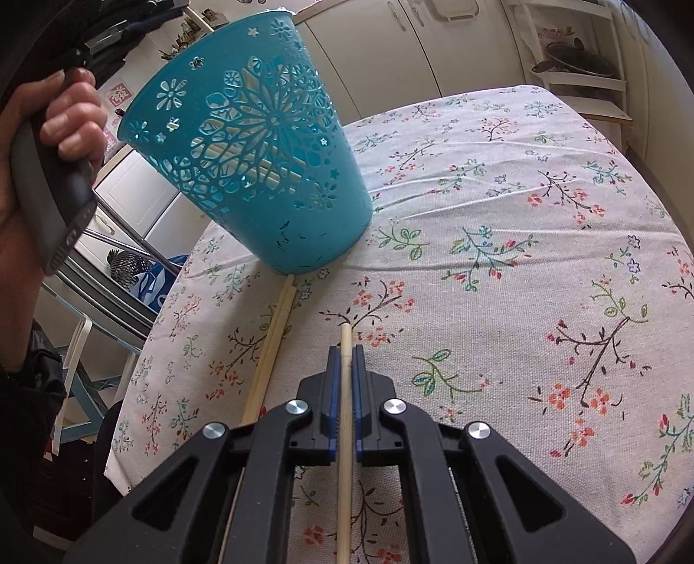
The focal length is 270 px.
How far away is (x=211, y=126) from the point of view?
95 millimetres

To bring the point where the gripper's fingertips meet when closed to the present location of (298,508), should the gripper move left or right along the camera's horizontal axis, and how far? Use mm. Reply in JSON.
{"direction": "left", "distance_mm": 25}

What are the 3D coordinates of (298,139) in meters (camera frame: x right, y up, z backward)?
(-0.026, 0.079, -0.122)

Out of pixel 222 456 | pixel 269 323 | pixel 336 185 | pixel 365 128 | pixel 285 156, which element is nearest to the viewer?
pixel 222 456

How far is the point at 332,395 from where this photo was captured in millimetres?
89

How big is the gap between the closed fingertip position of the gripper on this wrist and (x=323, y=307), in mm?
44

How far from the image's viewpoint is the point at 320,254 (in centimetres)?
17.5

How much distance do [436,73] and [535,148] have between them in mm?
961

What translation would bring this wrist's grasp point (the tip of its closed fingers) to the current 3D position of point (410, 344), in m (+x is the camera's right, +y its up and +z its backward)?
(0.028, 0.011, 0.008)

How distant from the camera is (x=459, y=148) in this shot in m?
0.192

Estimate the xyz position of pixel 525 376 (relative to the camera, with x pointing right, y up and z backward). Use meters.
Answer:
(0.071, -0.035, -0.086)

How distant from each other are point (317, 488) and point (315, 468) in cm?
1.0

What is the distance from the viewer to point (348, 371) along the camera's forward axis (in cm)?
11.7

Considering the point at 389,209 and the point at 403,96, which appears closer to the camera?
the point at 389,209

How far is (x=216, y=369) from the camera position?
0.171 metres

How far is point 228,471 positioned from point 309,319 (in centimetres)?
10.8

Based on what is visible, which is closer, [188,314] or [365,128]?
[188,314]

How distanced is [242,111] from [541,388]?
0.577 feet

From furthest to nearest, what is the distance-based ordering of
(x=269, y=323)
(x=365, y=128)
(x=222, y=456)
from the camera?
(x=365, y=128) > (x=269, y=323) > (x=222, y=456)

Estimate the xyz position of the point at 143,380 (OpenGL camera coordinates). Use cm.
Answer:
(-21.7, -9.5, -20.8)

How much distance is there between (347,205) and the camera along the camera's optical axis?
16.5 centimetres

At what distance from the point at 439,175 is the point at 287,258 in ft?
0.427

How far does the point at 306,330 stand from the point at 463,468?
116 mm

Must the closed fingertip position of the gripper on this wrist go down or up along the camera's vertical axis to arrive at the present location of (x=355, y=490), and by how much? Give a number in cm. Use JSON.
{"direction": "down", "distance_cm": 4.8}

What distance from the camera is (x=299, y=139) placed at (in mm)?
122

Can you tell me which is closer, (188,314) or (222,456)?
(222,456)

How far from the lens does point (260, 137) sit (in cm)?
11.0
